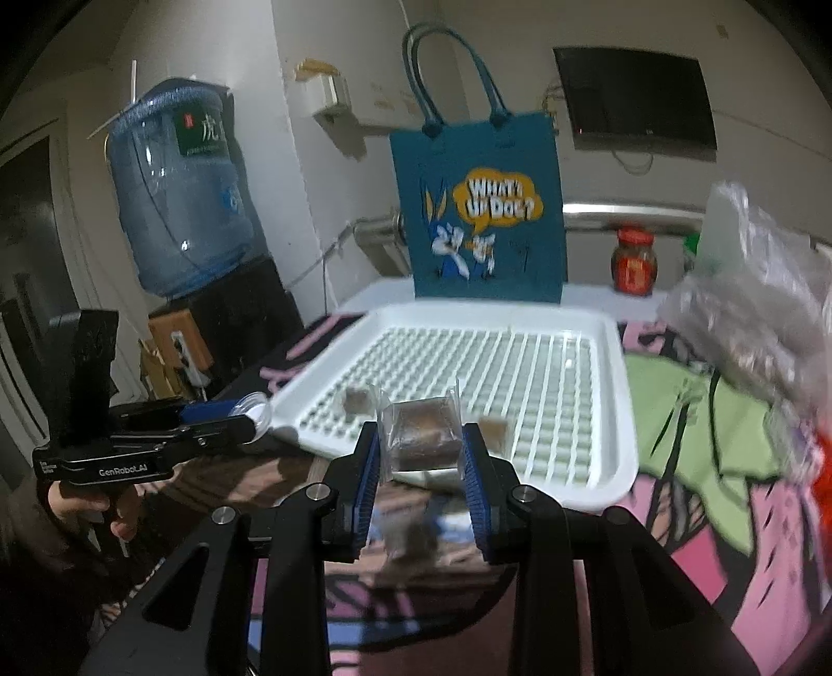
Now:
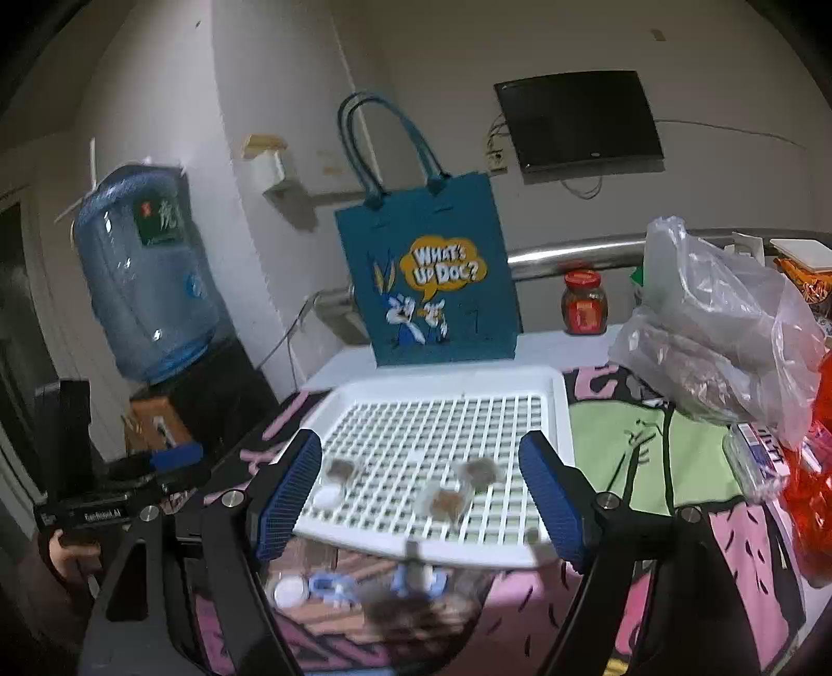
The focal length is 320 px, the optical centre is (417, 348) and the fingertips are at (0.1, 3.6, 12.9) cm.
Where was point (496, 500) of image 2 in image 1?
[544, 436]
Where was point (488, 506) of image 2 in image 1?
[536, 441]
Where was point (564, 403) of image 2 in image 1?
[617, 347]
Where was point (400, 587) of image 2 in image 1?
[431, 524]
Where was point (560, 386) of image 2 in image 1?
[612, 331]
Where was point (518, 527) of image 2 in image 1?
[567, 467]
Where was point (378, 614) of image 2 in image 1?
[402, 554]
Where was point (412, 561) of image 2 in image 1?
[448, 494]
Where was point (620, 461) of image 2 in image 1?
[668, 417]
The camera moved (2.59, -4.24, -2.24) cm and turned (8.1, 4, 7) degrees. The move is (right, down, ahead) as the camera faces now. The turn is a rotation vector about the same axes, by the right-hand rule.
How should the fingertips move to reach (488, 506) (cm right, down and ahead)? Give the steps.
Match in image 1: (536, 441)
Lens distortion: noticeable, but triangulation still works here
With the camera's turn undone = (536, 441) rotated by (-8.1, -4, -7) degrees = (530, 475)
Disparity in x = 530 - 488 = 42 px
Pixels from centre = 530 - 417 = 113 px
Depth = (focal length * move right - pixels from centre * move ahead) / disparity = (320 * 2.59 - 113 * (-2.24)) / 42 = (828.8 - (-253.12)) / 42 = 1081.92 / 42 = 25.8 cm
Right of the camera ≈ 6.3 cm
Down from the camera ≈ 14.2 cm
Offset = (right, down, depth) - fingertips = (6.3, 14.2, 25.8) - (0.1, 3.6, 12.9) = (6.2, 10.6, 12.9) cm
Between the fingers? no
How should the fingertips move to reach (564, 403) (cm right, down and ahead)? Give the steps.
Match in image 1: (617, 347)
Lens distortion: too large to triangulate
Estimated depth ≈ 30.9 cm
Right of the camera ≈ 15.5 cm
Down from the camera ≈ 5.8 cm
Offset = (right, down, depth) - fingertips = (15.5, 5.8, 30.9) - (0.1, 3.6, 12.9) = (15.4, 2.2, 18.0) cm
Between the fingers? no
